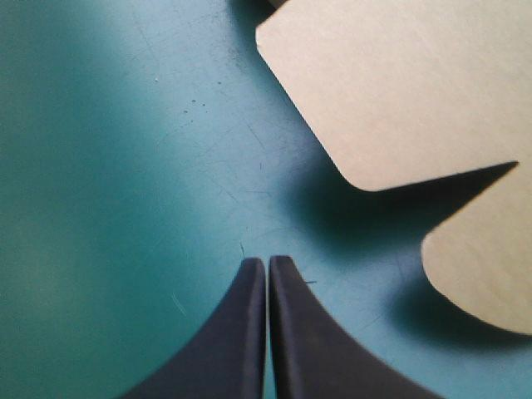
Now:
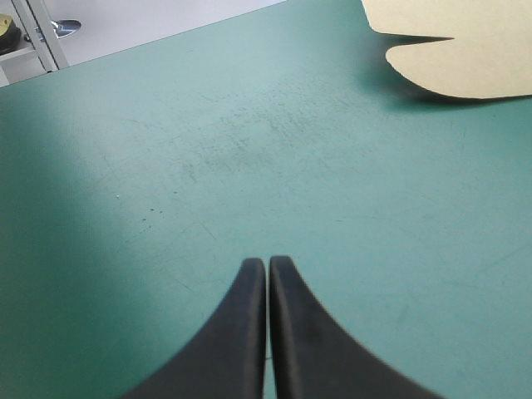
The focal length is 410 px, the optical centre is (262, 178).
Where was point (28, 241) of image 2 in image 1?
[64, 120]
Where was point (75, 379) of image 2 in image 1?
[119, 274]
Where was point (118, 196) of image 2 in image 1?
[157, 79]
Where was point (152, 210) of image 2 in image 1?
[194, 102]
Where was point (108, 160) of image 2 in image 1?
[144, 32]
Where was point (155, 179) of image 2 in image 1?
[197, 64]
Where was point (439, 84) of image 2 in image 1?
out of view
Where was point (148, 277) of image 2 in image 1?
[190, 178]
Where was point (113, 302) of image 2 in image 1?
[155, 201]
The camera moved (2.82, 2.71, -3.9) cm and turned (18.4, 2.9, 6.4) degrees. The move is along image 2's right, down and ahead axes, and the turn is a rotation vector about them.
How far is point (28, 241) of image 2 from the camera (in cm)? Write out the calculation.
In image 1: (64, 120)
Lens distortion: small
With the camera's turn undone = (64, 120) rotated by (-18.4, -2.9, -6.4) degrees = (36, 278)
Shift in y = 278 - 241 = 37 px
Pixels from centre = 278 - 178 = 100 px
Depth = (focal length · move down - pixels from centre · move ahead) / shift = (410 · 2.71 - 100 · (-3.9)) / 37 = (1111.1 - (-390)) / 37 = 1501.1 / 37 = 40.6 cm
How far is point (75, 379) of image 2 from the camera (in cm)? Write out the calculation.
In image 1: (119, 274)
Lens distortion: small
With the camera's turn undone = (119, 274) rotated by (-18.4, -2.9, -6.4) degrees = (93, 454)
Shift in y = 454 - 379 = 75 px
Pixels from centre = 454 - 178 = 276 px
Depth = (focal length · move down - pixels from centre · move ahead) / shift = (410 · 2.71 - 276 · (-3.9)) / 75 = (1111.1 - (-1076.4)) / 75 = 2187.5 / 75 = 29.2 cm
